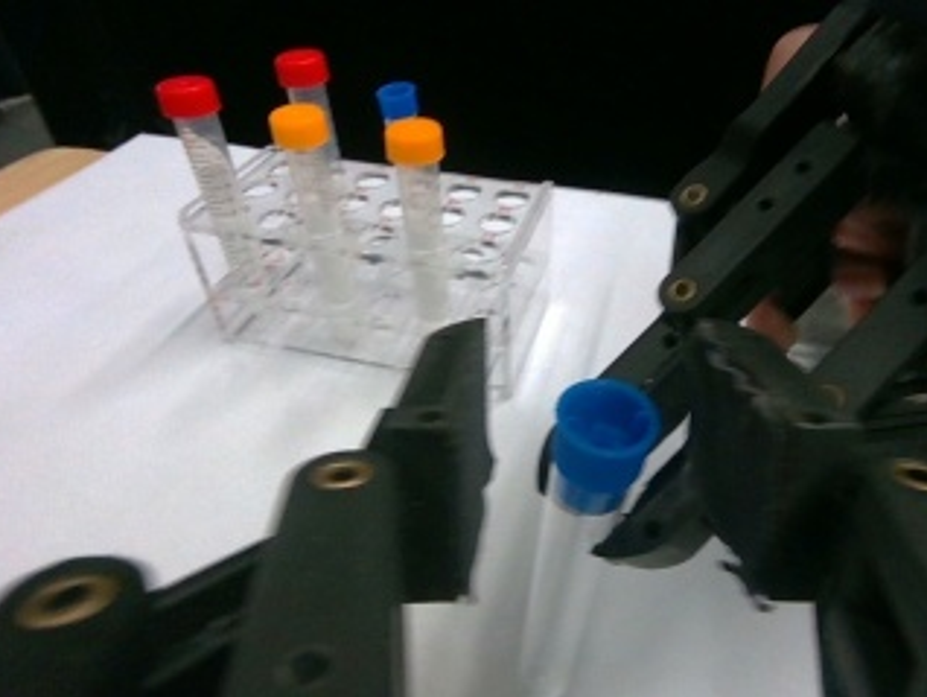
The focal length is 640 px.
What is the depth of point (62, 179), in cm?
49.3
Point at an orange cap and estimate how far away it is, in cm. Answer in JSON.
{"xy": [412, 135], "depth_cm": 23.4}
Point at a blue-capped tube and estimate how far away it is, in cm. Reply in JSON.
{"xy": [607, 427], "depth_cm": 11.0}
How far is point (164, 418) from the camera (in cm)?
28.6
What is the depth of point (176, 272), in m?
0.371
